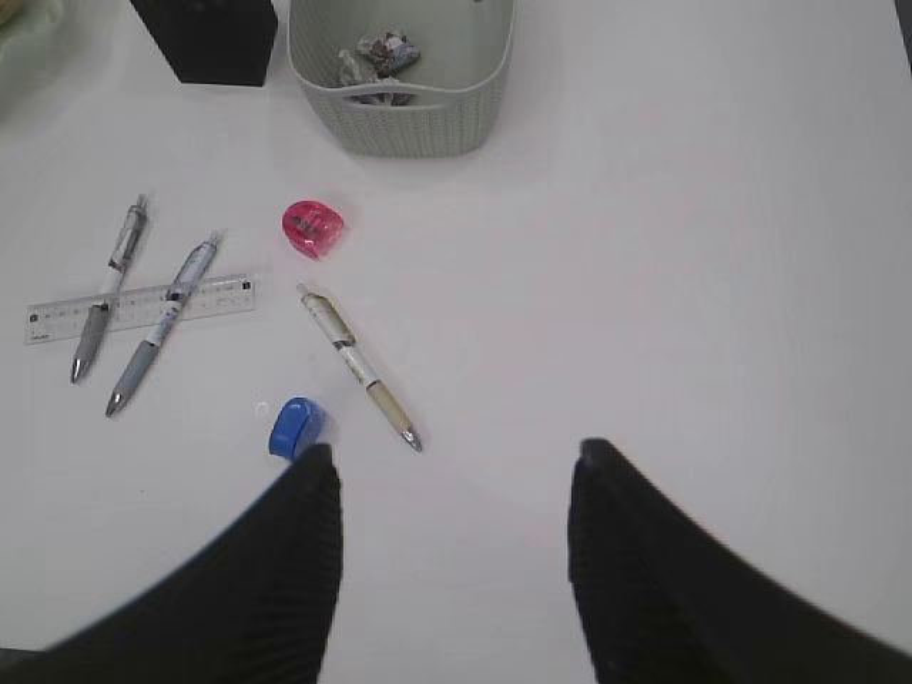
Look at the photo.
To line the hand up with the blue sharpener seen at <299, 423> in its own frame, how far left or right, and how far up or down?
8.9 cm left; 16.7 cm down
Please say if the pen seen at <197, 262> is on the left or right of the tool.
left
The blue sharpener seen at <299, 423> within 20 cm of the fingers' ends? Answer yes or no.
no
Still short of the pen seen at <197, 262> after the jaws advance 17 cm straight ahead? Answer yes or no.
yes
